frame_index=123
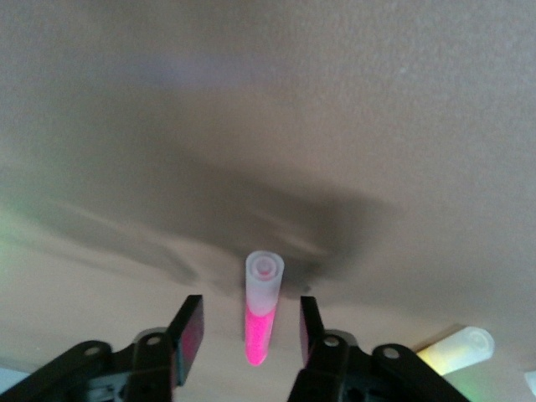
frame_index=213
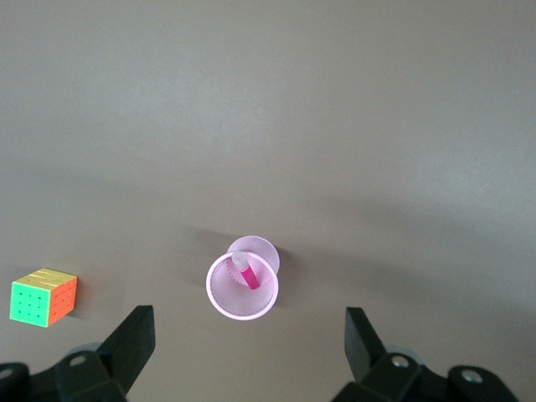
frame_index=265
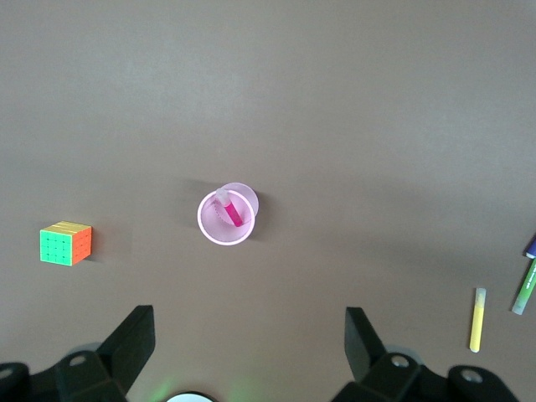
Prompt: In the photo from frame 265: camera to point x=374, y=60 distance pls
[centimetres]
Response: 53.0 cm

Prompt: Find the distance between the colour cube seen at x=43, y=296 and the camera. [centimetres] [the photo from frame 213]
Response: 46.6 cm

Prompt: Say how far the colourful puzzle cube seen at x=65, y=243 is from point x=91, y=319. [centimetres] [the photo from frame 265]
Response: 19.6 cm

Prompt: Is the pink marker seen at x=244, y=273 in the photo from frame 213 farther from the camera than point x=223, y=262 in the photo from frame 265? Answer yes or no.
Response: no

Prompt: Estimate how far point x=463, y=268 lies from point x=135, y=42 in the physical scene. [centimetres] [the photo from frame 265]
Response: 71.2 cm

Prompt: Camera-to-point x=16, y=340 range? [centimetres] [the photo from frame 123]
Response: 34.5 cm

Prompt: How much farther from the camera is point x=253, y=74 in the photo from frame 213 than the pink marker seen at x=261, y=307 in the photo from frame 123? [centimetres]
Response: 30.5 cm

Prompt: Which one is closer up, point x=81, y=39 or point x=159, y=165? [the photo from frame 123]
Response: point x=81, y=39

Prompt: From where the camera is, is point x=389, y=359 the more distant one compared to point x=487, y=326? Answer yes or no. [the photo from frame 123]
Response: no

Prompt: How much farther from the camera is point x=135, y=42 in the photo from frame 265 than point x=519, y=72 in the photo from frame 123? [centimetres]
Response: 48.3 cm

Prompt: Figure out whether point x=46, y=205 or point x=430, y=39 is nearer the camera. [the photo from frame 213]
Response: point x=430, y=39

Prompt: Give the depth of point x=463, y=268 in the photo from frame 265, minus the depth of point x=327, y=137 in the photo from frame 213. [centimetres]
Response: 14.1 cm

